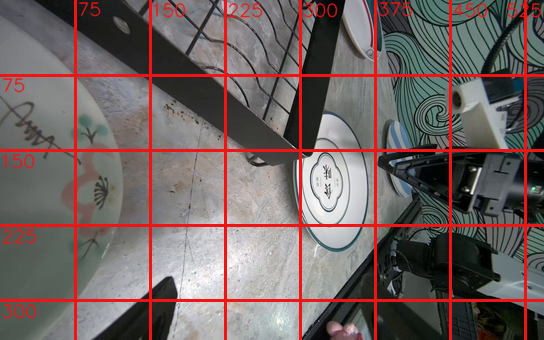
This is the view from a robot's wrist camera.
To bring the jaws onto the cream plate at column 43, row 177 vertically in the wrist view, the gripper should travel 3.5 cm up.
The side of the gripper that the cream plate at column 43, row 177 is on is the left.
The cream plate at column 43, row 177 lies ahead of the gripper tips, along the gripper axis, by 4.3 cm.
